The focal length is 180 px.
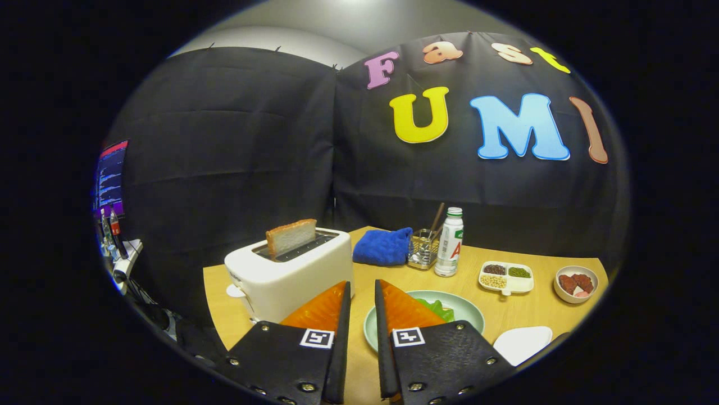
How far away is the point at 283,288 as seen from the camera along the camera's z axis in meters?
0.190

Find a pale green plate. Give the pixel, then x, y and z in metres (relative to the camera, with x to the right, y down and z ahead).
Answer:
(469, 310), at (0.200, 0.219, 0.255)

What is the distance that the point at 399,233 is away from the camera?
598mm

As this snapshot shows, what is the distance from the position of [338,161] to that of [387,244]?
0.730 m

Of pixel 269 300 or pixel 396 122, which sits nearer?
pixel 269 300

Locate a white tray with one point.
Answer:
[522, 343]

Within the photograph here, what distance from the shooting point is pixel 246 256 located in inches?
8.61

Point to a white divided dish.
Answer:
[506, 277]

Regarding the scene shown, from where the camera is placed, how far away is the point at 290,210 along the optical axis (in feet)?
3.114

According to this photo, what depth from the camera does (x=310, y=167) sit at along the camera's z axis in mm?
998

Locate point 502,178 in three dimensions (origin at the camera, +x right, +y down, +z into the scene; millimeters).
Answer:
(469, -124, 488)

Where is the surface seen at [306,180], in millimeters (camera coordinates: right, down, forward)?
(-329, -192, 994)

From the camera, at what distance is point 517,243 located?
1.568 feet

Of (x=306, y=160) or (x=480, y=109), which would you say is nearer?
(x=480, y=109)

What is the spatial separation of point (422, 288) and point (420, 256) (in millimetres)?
129

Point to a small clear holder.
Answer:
[424, 249]

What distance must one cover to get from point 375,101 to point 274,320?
107.9 centimetres

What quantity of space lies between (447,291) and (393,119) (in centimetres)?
83.5

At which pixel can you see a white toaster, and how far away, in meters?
(286, 275), 0.196 meters

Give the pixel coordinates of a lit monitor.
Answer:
(110, 180)

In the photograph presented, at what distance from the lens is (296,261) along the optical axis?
22.6cm

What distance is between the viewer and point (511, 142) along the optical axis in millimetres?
431

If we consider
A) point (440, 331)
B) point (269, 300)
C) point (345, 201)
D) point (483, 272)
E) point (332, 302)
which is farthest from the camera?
point (345, 201)
